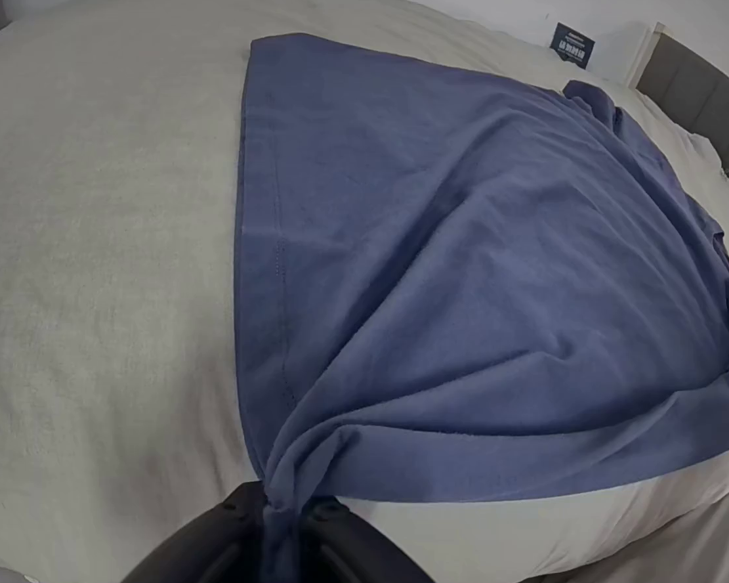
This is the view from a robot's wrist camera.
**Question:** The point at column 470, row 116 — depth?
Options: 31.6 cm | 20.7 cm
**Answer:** 31.6 cm

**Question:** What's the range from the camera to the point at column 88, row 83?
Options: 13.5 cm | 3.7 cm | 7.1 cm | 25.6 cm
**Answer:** 25.6 cm

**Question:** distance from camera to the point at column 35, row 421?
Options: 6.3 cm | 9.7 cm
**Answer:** 9.7 cm

